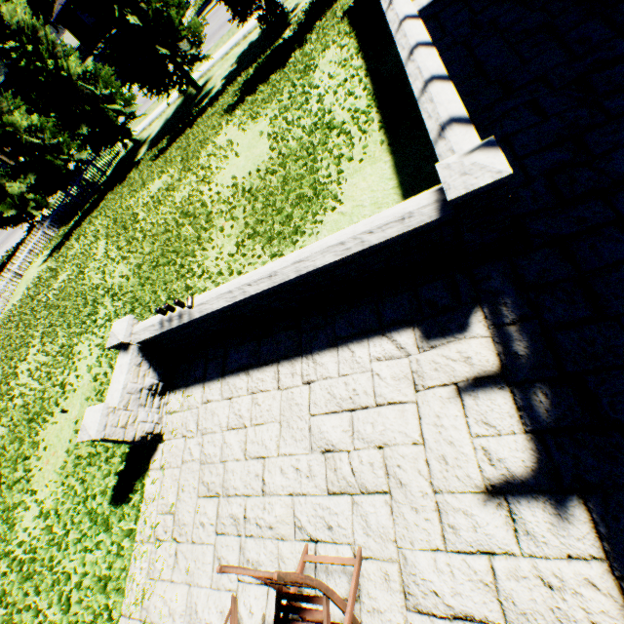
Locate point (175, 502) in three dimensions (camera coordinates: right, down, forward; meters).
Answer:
(-1.76, 2.46, 4.03)

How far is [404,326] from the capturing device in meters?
3.30

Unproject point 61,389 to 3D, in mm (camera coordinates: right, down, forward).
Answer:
(-5962, 1848, 7438)

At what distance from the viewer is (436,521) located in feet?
8.15

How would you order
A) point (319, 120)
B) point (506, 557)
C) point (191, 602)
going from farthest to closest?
point (319, 120)
point (191, 602)
point (506, 557)

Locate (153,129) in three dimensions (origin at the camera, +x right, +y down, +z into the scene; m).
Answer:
(-9.65, -11.13, 19.00)

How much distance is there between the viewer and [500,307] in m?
2.86

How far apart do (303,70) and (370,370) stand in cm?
843

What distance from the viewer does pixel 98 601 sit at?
13.5 ft

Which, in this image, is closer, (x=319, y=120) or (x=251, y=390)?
(x=251, y=390)

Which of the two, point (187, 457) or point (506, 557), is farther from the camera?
point (187, 457)

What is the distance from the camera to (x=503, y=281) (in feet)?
9.65

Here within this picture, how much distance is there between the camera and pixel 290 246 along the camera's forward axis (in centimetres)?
492

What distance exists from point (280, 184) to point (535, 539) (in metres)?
5.76

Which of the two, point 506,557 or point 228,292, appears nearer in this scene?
point 506,557

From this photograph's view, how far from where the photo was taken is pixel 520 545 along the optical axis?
217 centimetres

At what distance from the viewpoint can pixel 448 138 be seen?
291cm

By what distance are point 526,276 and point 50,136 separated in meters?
26.7

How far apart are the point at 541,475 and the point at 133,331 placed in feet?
16.8

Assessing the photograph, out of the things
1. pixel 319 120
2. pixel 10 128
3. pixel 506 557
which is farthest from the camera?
pixel 10 128

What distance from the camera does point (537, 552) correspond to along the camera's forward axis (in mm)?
2115

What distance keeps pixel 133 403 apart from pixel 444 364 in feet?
13.8

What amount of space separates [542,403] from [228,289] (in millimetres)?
3303
